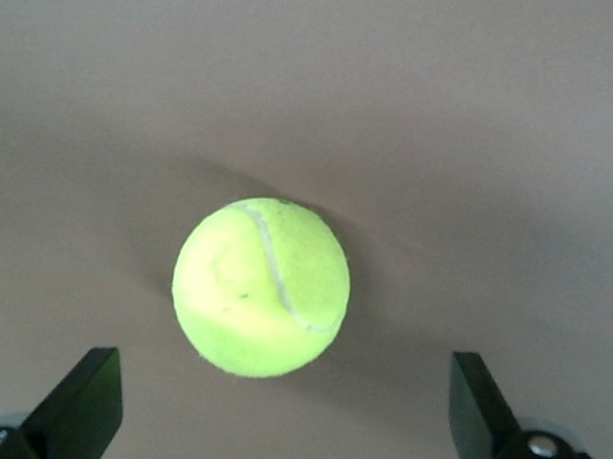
Judging by eye, the ball is 7.1 inches from the camera.
The physical width of the ball comes out to 2.5 inches.
